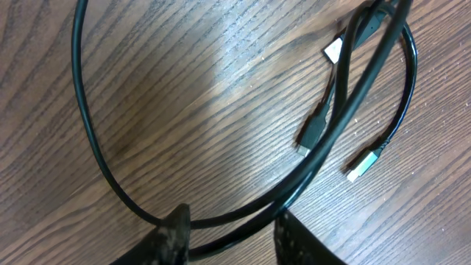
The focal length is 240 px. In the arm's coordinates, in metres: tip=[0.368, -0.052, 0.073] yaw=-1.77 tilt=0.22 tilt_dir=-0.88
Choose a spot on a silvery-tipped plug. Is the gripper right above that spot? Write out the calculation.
Silvery-tipped plug: at (362, 163)
Going straight down, the gripper lands at: (219, 148)
Offset right in the image ≈ 0.115 m
Offset up in the image ≈ -0.019 m
Image right, in the arm's axes = (cos(yaw), sin(yaw)) = (cos(-1.77), sin(-1.77)) = (-0.198, -0.980)
Image up, in the arm's axes = (-sin(yaw), cos(yaw)) = (0.980, -0.198)
Move = offset right × image right + offset up × image up = 0.115 × (-0.198, -0.980) + (-0.019) × (0.980, -0.198) = (-0.041, -0.109) m
Goal = tip + move = (0.368, -0.052) + (-0.041, -0.109) = (0.327, -0.161) m
Length of the move = √((-0.041)² + (-0.109)²) = 0.116 m
Lined up (within 0.02 m)? 0.116 ≥ 0.02, so no
